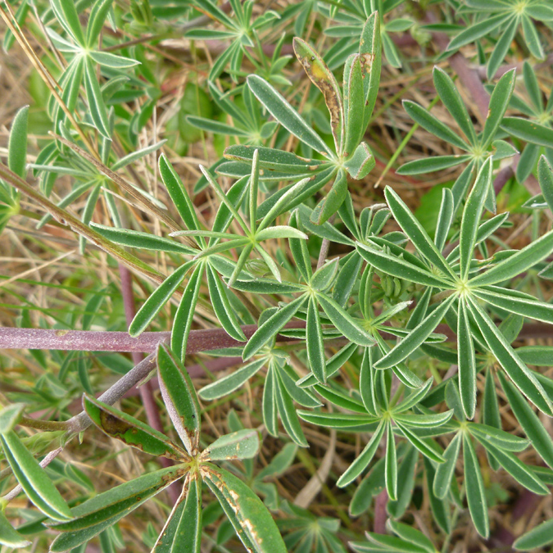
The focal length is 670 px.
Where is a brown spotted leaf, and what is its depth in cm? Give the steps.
Position in the image: (324, 86)
Endpoints: (300, 38), (341, 152)
Apparent size = √((341 − 300)² + (152 − 38)²) = 121 px
Actual size ≈ 3.1 cm
Distance from the camera = focal length × actual size ÷ apparent size = 670 × 3.1 ÷ 121 = 17.2 cm
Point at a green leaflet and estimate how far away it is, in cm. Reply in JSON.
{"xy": [541, 310], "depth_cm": 16.6}
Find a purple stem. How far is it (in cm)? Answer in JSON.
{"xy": [193, 341], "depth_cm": 18.8}
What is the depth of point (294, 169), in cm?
17.7
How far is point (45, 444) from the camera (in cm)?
16.9
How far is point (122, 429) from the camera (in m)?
0.162
